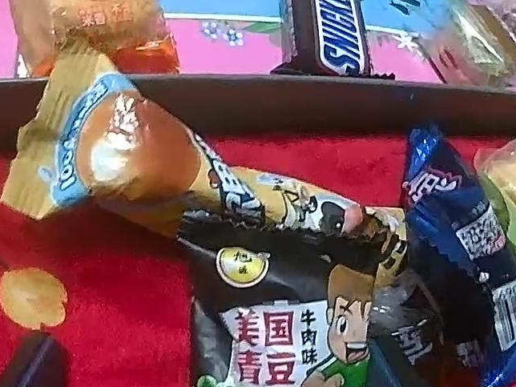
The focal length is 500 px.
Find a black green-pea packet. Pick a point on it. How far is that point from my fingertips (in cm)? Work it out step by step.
Where the fingertips would meet: at (216, 338), depth ≈ 13.1 cm
Black green-pea packet: at (281, 305), depth ≈ 10.4 cm
Ahead = object depth - fingertip depth = 10.4 - 13.1 = -2.7 cm
Right of the fingertips ≈ 1.4 cm
Down from the fingertips ≈ -1.4 cm
Distance = √(ahead² + right² + down²) = √((-2.7)² + 1.4² + (-1.4)²) = 3.3 cm
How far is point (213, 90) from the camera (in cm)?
12.4
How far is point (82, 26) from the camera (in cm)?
12.5
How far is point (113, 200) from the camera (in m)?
0.097
